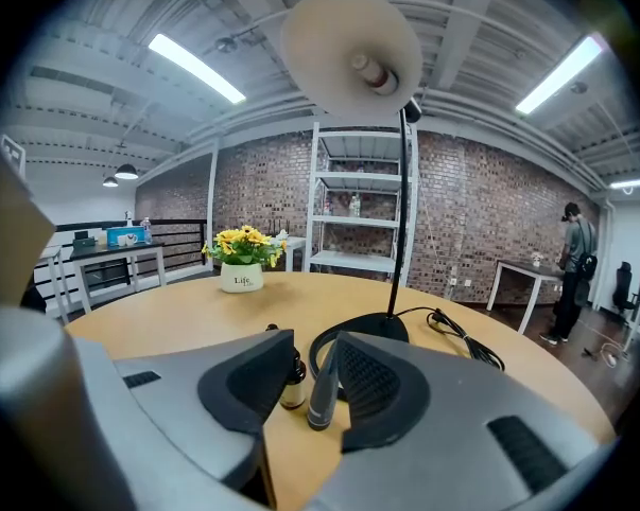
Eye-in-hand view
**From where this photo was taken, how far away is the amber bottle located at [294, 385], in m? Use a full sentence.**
Relative to the camera, the amber bottle located at [294, 385] sits at a depth of 0.13 meters.

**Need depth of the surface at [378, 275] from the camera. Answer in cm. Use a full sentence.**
From the viewpoint of this photo, the surface at [378, 275] is 210 centimeters away.

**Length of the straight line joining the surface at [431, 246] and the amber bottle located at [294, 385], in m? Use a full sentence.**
The segment joining the surface at [431, 246] and the amber bottle located at [294, 385] has a length of 2.29 meters.

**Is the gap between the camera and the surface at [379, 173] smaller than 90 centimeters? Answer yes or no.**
no

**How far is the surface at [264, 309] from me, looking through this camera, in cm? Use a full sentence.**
From the viewpoint of this photo, the surface at [264, 309] is 35 centimeters away.

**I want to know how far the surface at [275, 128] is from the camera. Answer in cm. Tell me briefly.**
The surface at [275, 128] is at a depth of 213 centimeters.

